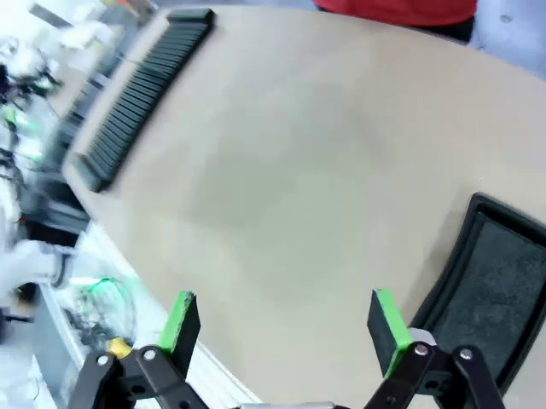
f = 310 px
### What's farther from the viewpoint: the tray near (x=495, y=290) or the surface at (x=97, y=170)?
the surface at (x=97, y=170)

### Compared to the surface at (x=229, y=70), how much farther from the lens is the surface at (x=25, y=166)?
77.6 cm

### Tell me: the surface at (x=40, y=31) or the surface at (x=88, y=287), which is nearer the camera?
the surface at (x=88, y=287)

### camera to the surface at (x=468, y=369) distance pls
7.6 cm

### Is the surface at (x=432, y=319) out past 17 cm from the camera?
yes

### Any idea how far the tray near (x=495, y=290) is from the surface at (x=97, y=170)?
75.1 cm

